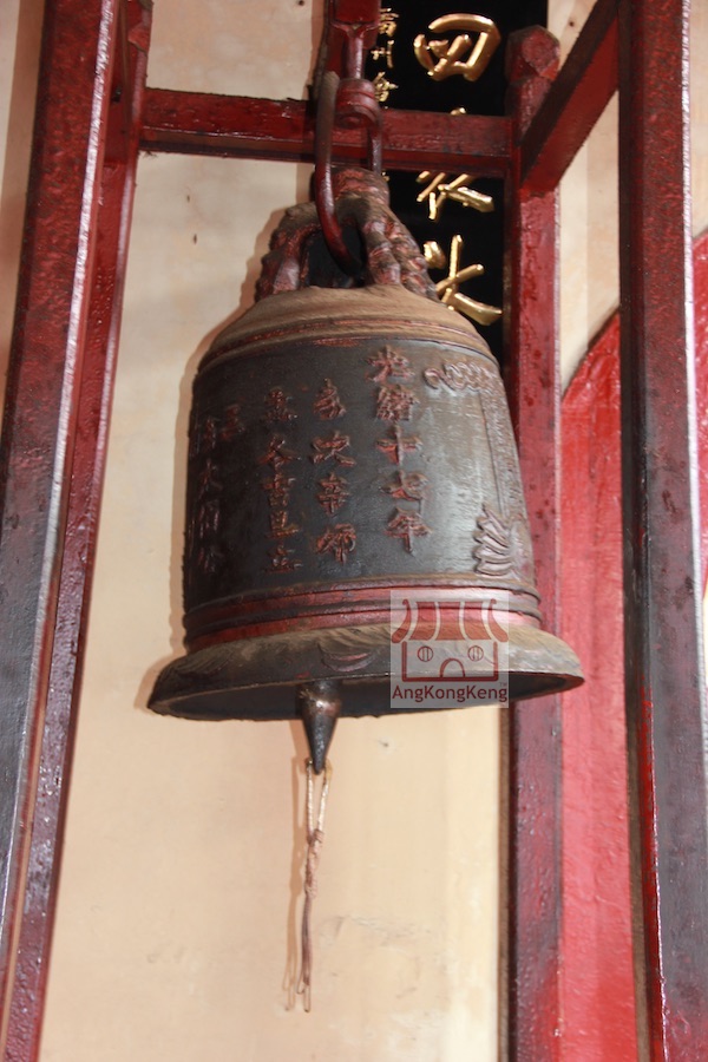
Question: Among the metal hook and the bell rim, which one is larger lengthwise?
Answer: The bell rim

Question: How far back from the lens is the bell rim?
Answer: Roughly 5.2 feet

Question: Exceeds 0.3 feet in width: the metal hook? Write 1 for yes and 0 for no.
Answer: 0

Question: How long is the bronze bell in actual size?
Answer: Roughly 2.1 feet

